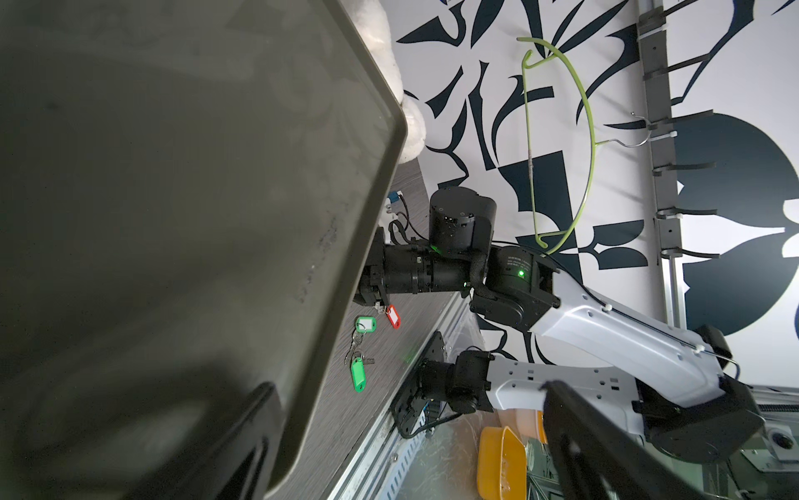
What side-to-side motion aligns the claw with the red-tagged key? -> 2.6 centimetres left
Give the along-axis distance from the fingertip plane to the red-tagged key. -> roughly 32.9 centimetres
